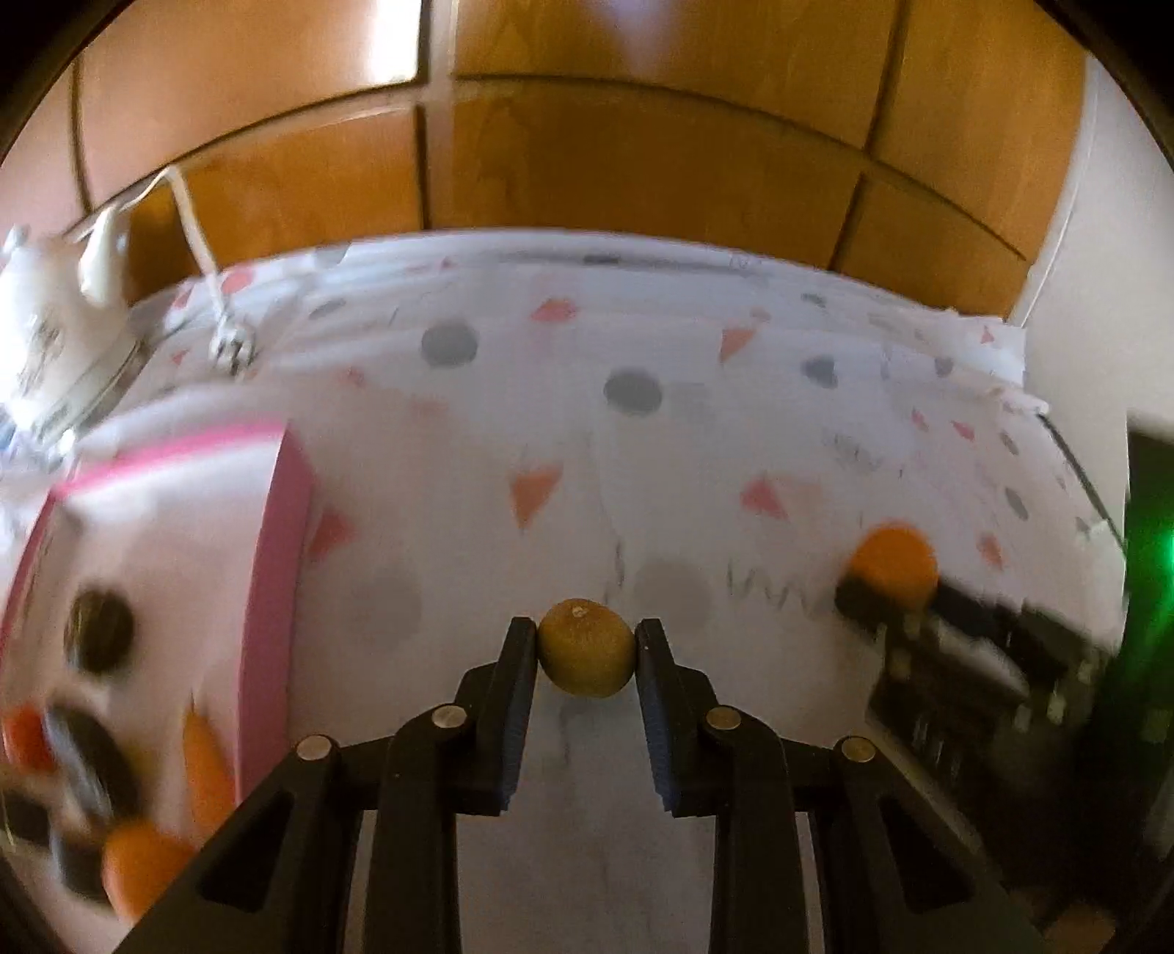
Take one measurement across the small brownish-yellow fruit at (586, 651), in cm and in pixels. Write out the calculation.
Actual size ≈ 2.6 cm
Edge pixels: (586, 599), (586, 697)
Size in the image = 697 - 599 = 98 px
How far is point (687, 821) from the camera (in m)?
0.107
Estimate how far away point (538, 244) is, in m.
0.305
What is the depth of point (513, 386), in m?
0.218
